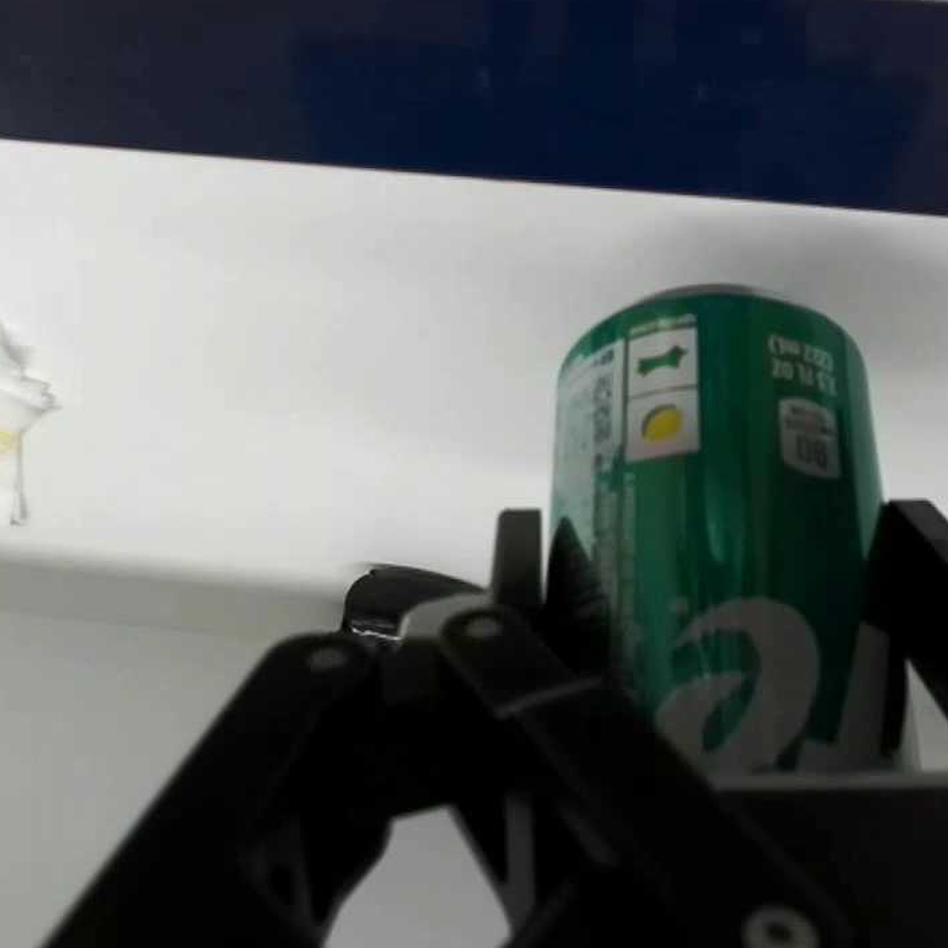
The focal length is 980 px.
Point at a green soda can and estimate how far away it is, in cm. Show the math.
Location: (734, 422)
Opposite edges: (573, 529), (873, 529)
Size in pixels = 873 - 573 = 300 px
Physical size ≈ 4.5 cm
Depth = focal length * physical size / size in pixels = 980 * 4.5 / 300 = 14.7 cm
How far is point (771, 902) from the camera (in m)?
0.071
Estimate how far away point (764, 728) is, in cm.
13.0
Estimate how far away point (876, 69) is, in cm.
22.8
